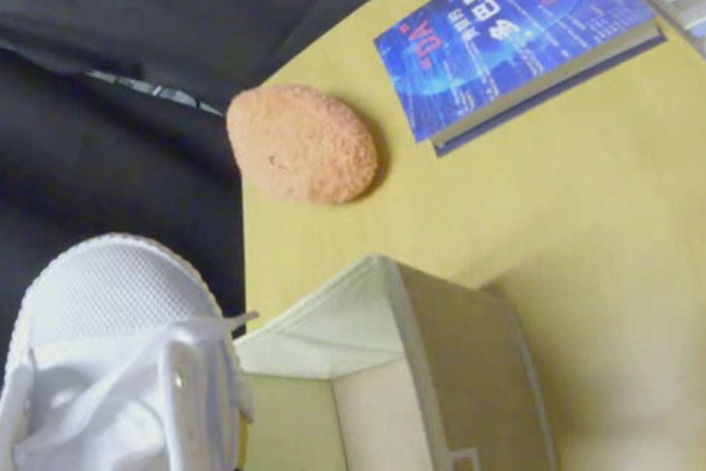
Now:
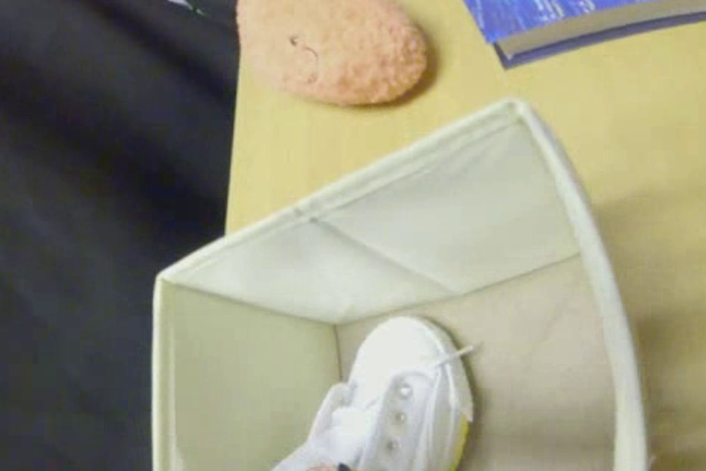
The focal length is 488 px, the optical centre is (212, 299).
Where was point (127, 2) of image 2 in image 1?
[139, 108]
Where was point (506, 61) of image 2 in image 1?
[438, 150]
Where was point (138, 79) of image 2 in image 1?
[162, 183]
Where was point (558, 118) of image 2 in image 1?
[479, 197]
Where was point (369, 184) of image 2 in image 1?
[301, 309]
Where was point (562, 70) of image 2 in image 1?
[481, 151]
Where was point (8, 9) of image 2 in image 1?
[40, 134]
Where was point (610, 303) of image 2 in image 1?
[414, 374]
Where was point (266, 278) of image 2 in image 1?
[264, 360]
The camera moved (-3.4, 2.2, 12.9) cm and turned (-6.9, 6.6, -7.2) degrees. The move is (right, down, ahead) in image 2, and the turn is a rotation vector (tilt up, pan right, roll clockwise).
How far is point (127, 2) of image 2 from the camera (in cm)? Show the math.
Same point in image 1: (139, 108)
Lens distortion: too large to triangulate
Estimated depth ~ 58.5 cm
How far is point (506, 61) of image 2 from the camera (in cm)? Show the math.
Same point in image 1: (438, 150)
Lens distortion: too large to triangulate
Estimated depth ~ 27.7 cm
